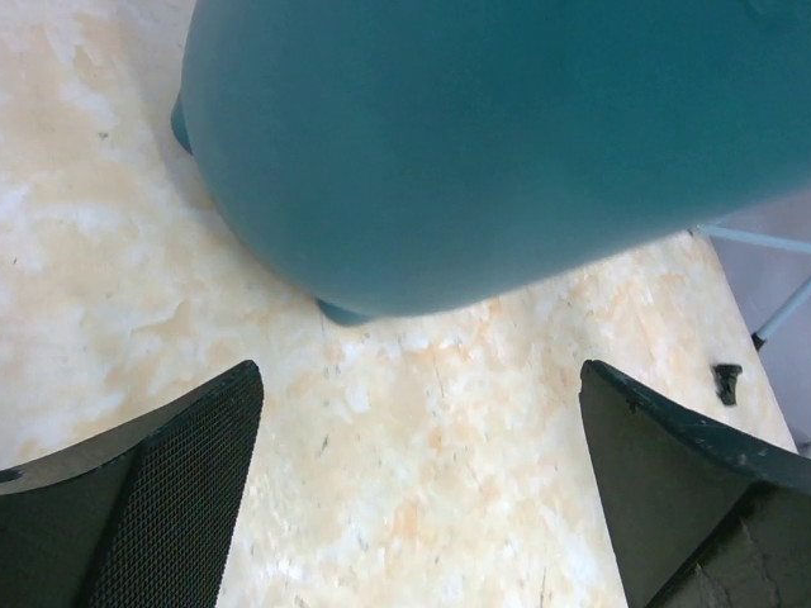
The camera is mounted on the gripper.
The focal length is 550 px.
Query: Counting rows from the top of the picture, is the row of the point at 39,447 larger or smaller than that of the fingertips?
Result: larger
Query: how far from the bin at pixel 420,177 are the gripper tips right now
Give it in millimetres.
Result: 64
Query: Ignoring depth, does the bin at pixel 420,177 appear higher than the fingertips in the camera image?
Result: yes
